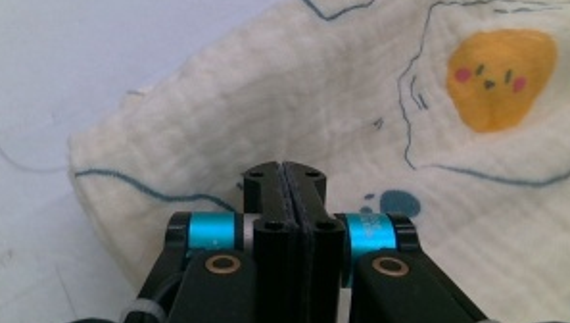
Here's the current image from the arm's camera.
<question>Distance of the cloth @ column 455, row 141 relative to point column 114, row 49?</question>
<answer>13.6 centimeters</answer>
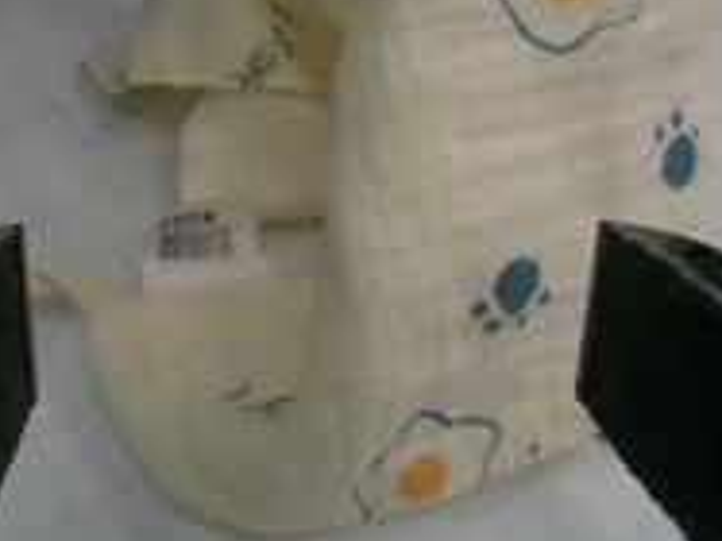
<question>Distance of the white label @ column 206, row 249 relative to point column 194, row 191?</question>
<answer>1.9 centimeters</answer>
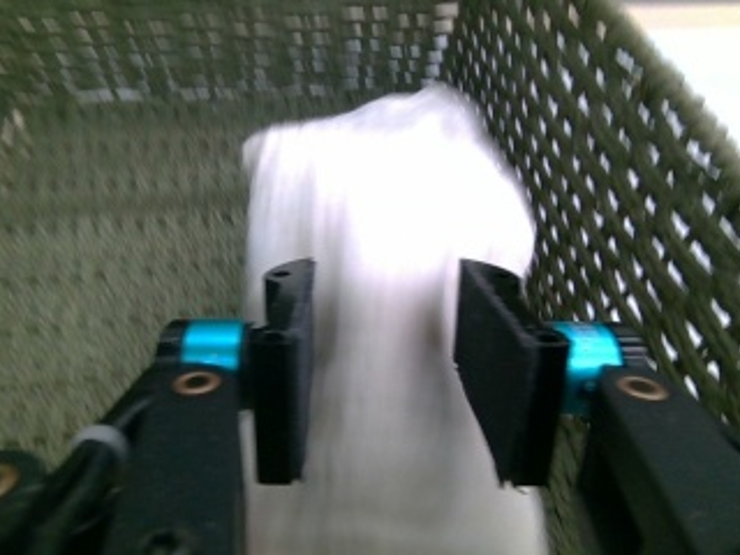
<question>Distance of point column 676, row 285 relative to point column 26, row 28?</question>
<answer>29.4 centimeters</answer>
